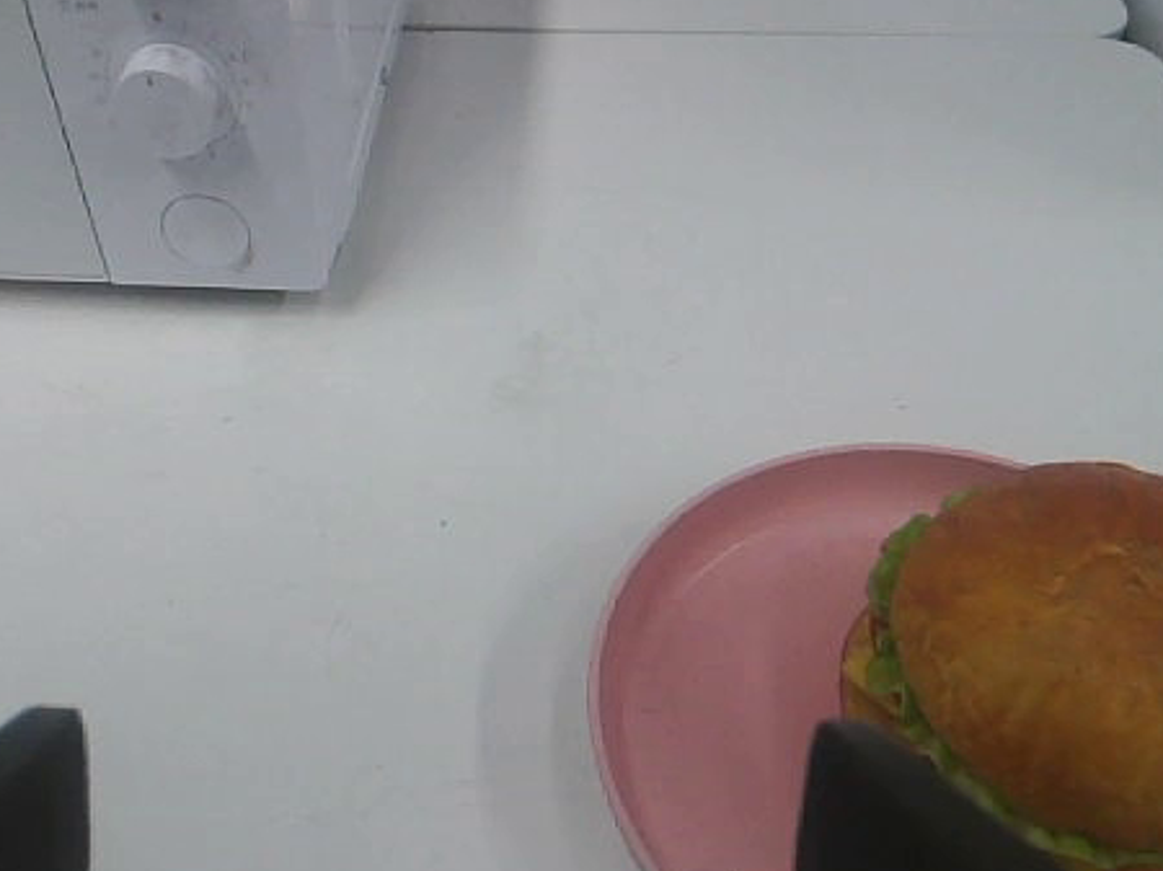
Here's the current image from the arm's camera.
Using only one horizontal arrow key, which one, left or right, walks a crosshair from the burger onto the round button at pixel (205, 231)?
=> left
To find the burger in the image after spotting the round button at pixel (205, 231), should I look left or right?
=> right
